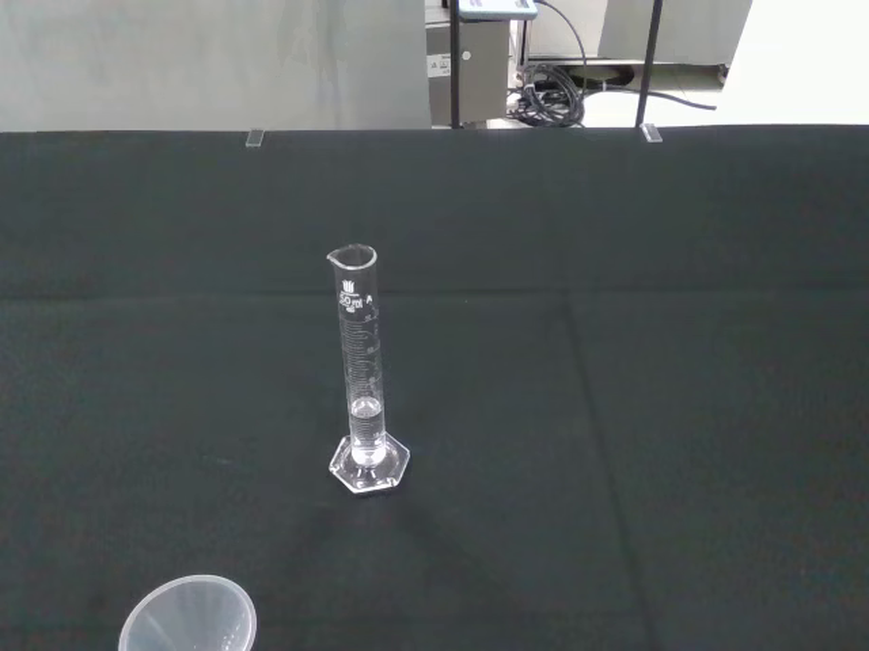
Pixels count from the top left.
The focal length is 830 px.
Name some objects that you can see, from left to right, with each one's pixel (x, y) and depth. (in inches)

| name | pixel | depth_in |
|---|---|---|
| translucent plastic cup | [194, 612] | 17.2 |
| glass graduated cylinder | [359, 326] | 21.0 |
| gray metal box | [484, 75] | 86.7 |
| coiled black cable | [564, 106] | 100.9 |

